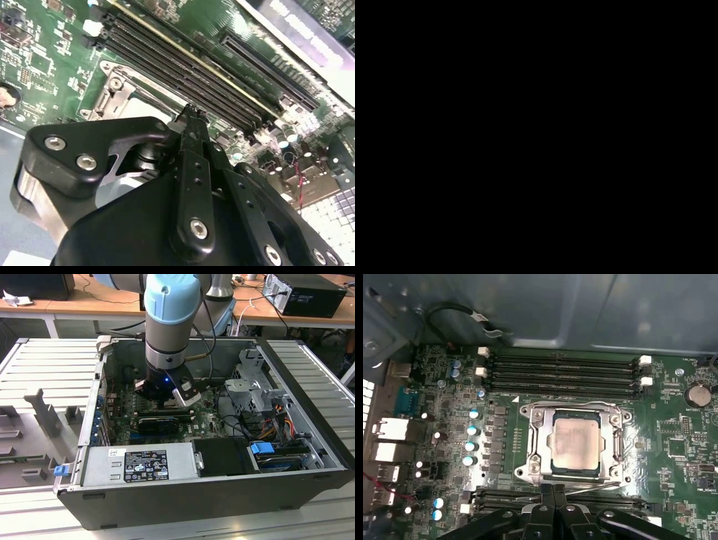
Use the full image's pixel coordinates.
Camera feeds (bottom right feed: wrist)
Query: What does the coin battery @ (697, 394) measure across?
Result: 1 in
